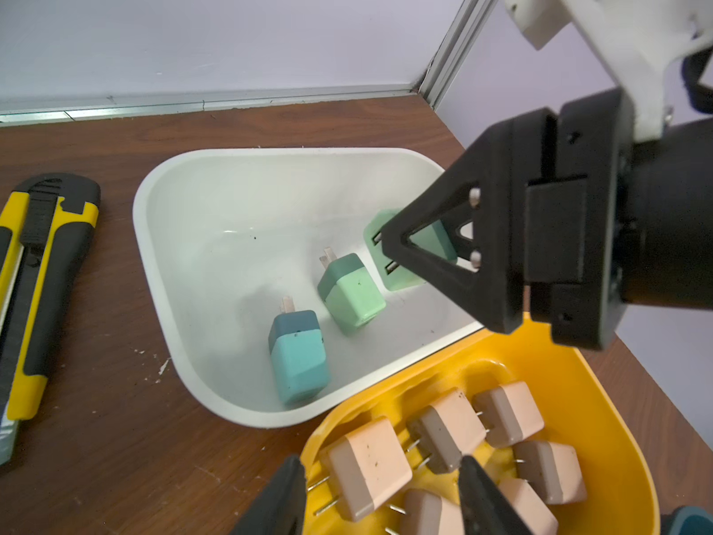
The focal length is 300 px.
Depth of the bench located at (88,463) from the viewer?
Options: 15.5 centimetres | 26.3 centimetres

15.5 centimetres

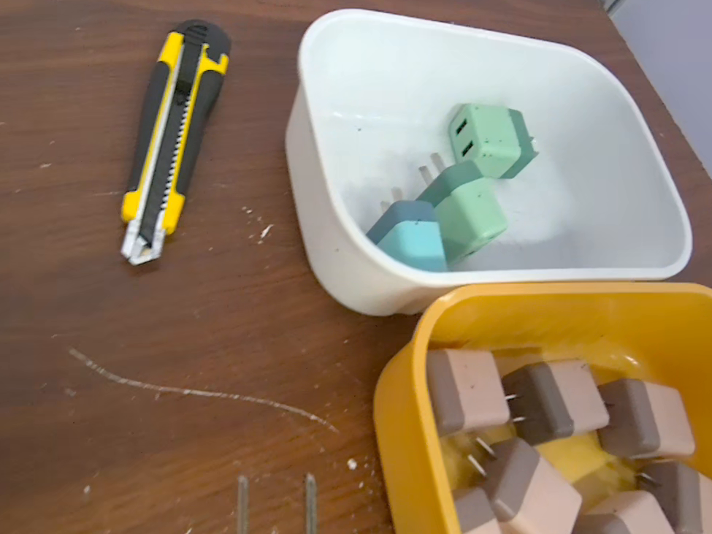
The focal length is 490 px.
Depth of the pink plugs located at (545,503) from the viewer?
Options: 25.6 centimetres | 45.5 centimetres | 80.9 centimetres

25.6 centimetres

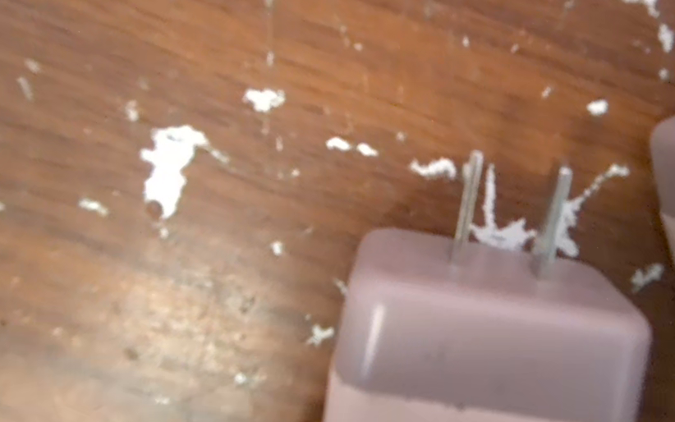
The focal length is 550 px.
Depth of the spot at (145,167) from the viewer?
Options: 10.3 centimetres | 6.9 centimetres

10.3 centimetres

